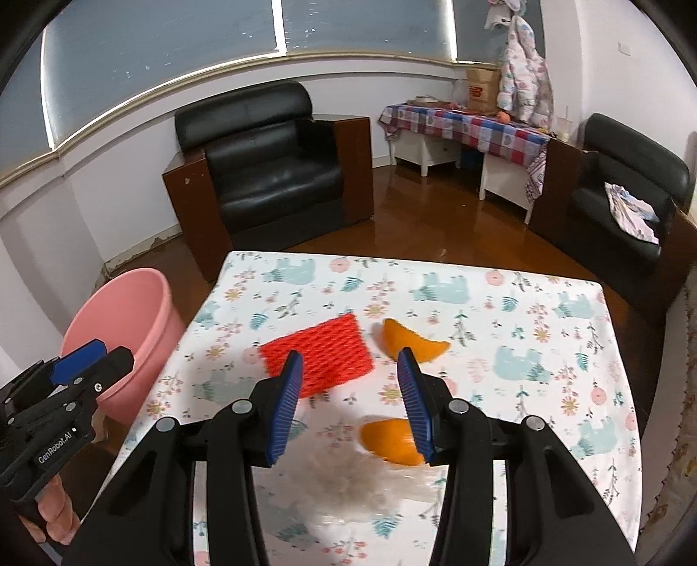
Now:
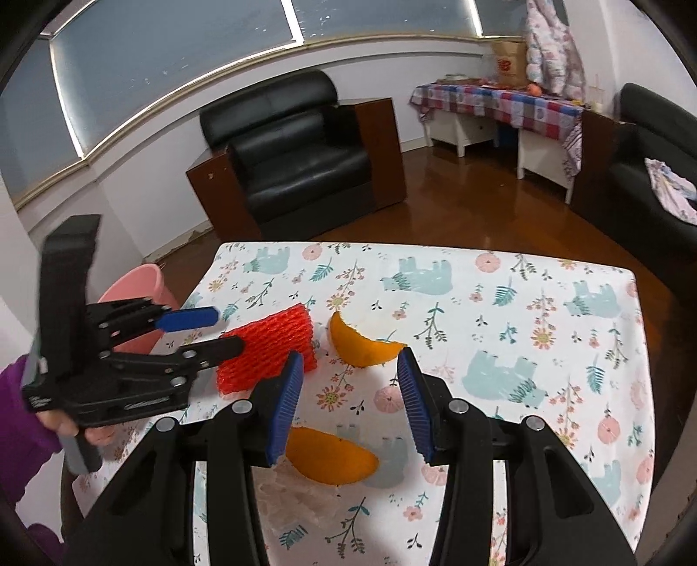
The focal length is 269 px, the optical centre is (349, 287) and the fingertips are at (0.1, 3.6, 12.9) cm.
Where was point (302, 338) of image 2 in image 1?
[358, 343]
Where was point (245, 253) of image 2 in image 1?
[262, 263]
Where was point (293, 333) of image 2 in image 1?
[347, 339]
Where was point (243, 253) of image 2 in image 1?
[259, 262]
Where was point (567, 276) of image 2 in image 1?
[553, 288]
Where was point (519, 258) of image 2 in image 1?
[517, 275]
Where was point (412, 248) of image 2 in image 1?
[431, 265]
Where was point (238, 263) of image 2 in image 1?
[256, 272]
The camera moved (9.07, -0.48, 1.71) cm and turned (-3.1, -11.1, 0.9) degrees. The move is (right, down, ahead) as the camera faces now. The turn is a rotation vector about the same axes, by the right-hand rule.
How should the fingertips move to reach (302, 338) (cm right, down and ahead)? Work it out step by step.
Match in image 1: (358, 343)
Lens distortion: small
Corrected for the turn = (358, 343) rotated by (3.1, 11.1, -0.9) degrees = (412, 329)
Parallax in x = 412 − 302 = 110 px
Pixels from centre = 412 − 349 = 63 px
Depth = (focal length × move right − pixels from centre × move ahead) / parallax = (269 × 9.07 − 63 × 1.71) / 110 = (2439.83 − 107.73) / 110 = 2332.1 / 110 = 21.2 cm
Right of the camera = (x − centre x) × depth / focal length = (302 − 349) × 21.2 / 269 = -3.7 cm
Down from the camera = (y − centre y) × depth / focal length = (338 − 287) × 21.2 / 269 = 4.0 cm
From the fingertips = (right, down, depth) − fingertips = (-3.7, 4.0, 21.2) − (0.1, 3.6, 12.9) = (-3.8, 0.4, 8.3) cm
Would closing now pinch that exact spot? no
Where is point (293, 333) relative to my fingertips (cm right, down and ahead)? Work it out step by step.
Match in image 1: (347, 339)
Lens distortion: small
Corrected for the turn = (347, 339) rotated by (3.1, 11.1, -0.9) degrees = (400, 324)
Parallax in x = 400 − 293 = 107 px
Pixels from centre = 400 − 349 = 51 px
Depth = (focal length × move right − pixels from centre × move ahead) / parallax = (269 × 9.07 − 51 × 1.71) / 107 = (2439.83 − 87.21) / 107 = 2352.62 / 107 = 22.0 cm
Right of the camera ≈ -4.7 cm
Down from the camera ≈ 3.9 cm
From the fingertips = (right, down, depth) − fingertips = (-4.7, 3.9, 22.0) − (0.1, 3.6, 12.9) = (-4.8, 0.3, 9.1) cm
Would closing now pinch that exact spot? no
